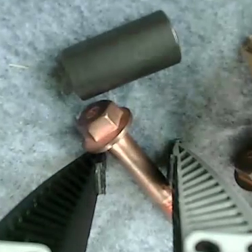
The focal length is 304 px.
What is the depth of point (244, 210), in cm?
8.8
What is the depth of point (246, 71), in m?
0.110
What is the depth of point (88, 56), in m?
0.090
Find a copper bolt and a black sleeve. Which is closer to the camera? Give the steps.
Copper bolt: at (123, 150), depth ≈ 11.1 cm
Black sleeve: at (119, 54), depth ≈ 8.9 cm
Compare the depths: 8.9 < 11.1
Closer to the camera: black sleeve
